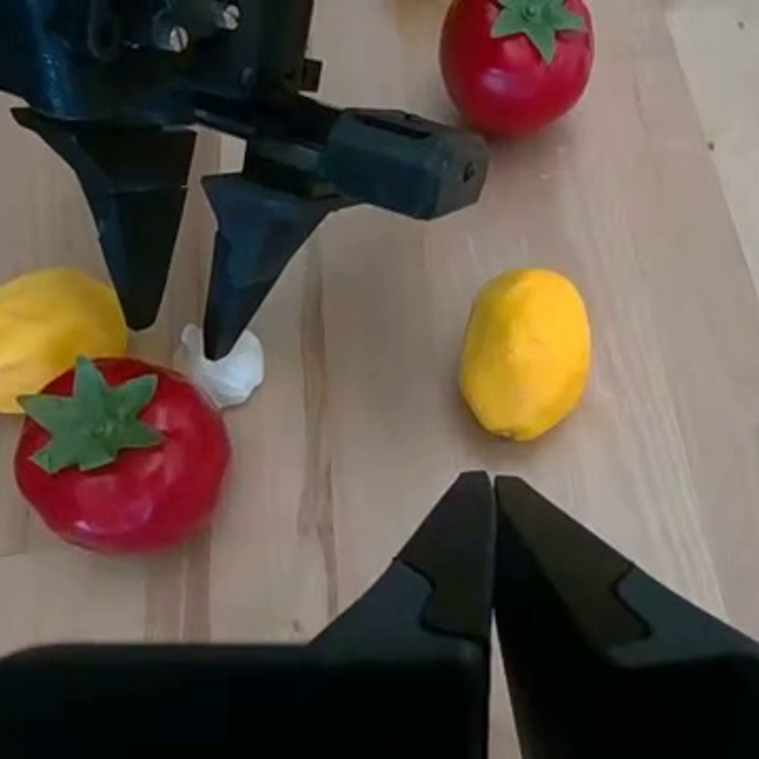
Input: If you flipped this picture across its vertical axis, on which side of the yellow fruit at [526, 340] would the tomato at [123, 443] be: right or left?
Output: right
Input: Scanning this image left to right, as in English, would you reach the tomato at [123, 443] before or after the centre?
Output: before
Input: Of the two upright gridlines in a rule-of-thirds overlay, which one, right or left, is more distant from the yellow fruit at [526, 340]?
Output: left
